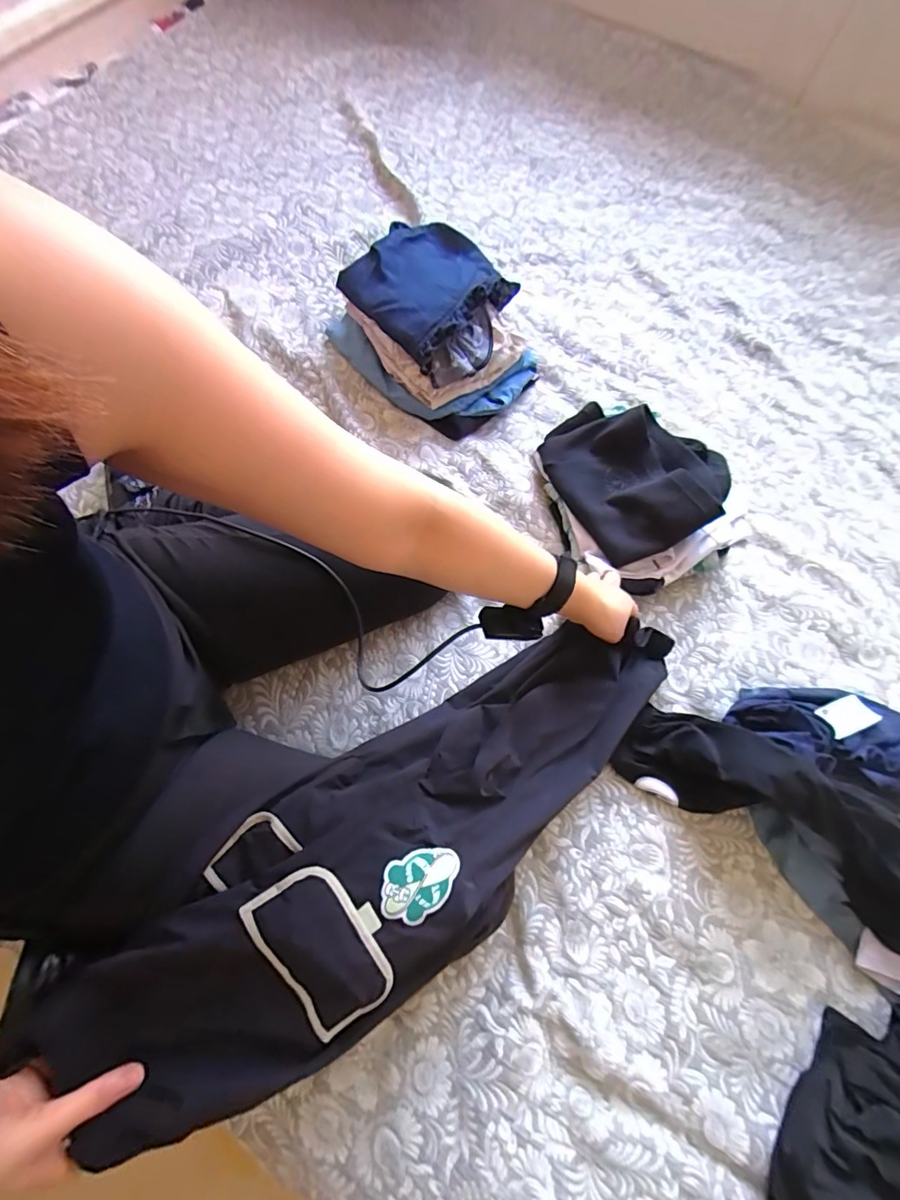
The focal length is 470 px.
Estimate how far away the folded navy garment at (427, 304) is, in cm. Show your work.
Opposite edges: (370, 246), (487, 363)
True size ≈ 23.2 cm
Size in the image = √((487 - 370)² + (363 - 246)²) = 165 px
Depth = focal length × true size / size in the image = 470 × 23.2 / 165 = 66.1 cm
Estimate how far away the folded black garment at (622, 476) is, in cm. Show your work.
Opposite edges: (592, 402), (686, 538)
True size ≈ 22.5 cm
Size in the image = √((686 - 592)² + (538 - 402)²) = 165 px
Depth = focal length × true size / size in the image = 470 × 22.5 / 165 = 64.1 cm
